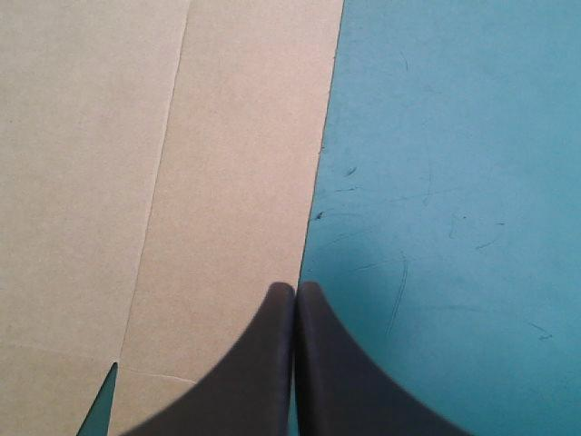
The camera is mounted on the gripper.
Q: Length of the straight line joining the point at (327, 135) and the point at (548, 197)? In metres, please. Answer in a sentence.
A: My estimate is 0.129 meters.
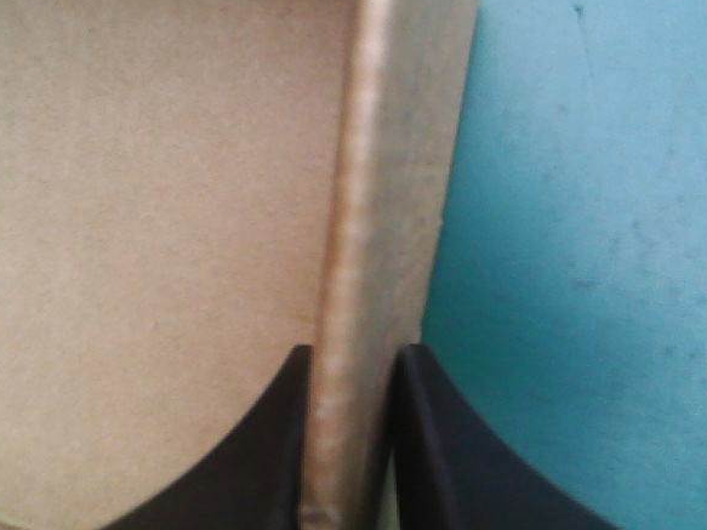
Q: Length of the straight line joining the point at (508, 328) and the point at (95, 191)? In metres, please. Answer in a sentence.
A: My estimate is 0.135 meters.
